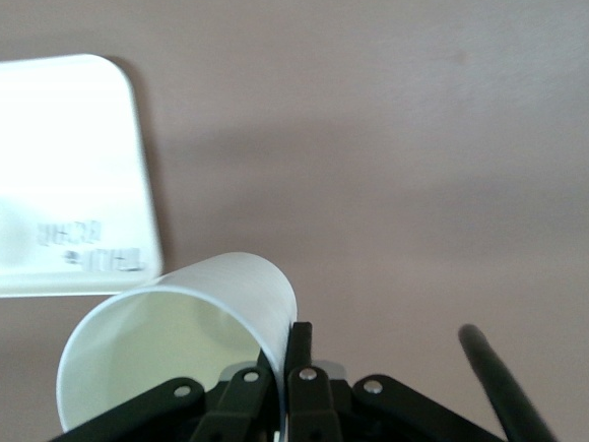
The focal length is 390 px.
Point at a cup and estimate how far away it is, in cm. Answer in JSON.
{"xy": [208, 315], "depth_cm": 19.5}
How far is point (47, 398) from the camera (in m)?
0.427
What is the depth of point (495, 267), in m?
0.345
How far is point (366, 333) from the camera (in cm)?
37.2
